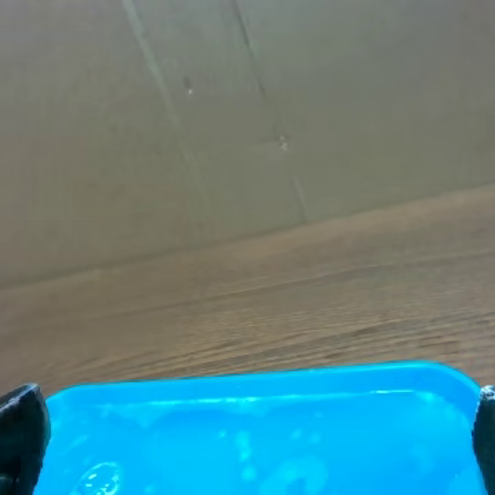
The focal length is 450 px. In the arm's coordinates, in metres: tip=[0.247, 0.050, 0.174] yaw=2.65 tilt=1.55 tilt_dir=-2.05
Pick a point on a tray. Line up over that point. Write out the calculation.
Tray: pixel (263, 426)
Going straight down, the gripper lands: below the image
Error right in the image ≈ -0.063 m
Error up in the image ≈ 0.171 m
Image right, in the arm's axes = (cos(yaw), sin(yaw)) = (cos(2.65), sin(2.65)) = (-0.882, 0.472)
Image up, in the arm's axes = (-sin(yaw), cos(yaw)) = (-0.472, -0.882)
Move = error right × image right + error up × image up = -0.063 × (-0.882, 0.472) + 0.171 × (-0.472, -0.882) = (-0.025, -0.181) m
Target = tip + move = (0.247, 0.050) + (-0.025, -0.181) = (0.222, -0.131) m
Distance to move = √((-0.025)² + (-0.181)²) = 0.183 m
Lined up already (within 0.02 m)? 0.183 ≥ 0.02, so no
